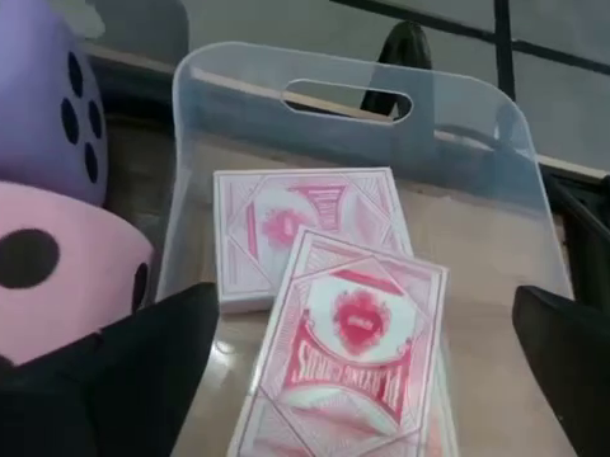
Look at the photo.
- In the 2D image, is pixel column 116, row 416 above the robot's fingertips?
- Nope.
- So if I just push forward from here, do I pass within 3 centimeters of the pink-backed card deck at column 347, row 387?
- Nope.
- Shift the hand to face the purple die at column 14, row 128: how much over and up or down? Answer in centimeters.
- 11.0 centimeters to the left, 4.0 centimeters up.
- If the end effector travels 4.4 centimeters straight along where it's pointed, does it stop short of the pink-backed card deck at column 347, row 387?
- Nope.
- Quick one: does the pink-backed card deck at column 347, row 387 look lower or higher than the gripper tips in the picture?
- Lower.
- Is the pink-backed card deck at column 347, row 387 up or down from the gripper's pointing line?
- Down.
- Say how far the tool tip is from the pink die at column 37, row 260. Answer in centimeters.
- About 8.8 centimeters.
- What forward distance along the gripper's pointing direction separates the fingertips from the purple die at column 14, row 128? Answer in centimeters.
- About 3.7 centimeters.
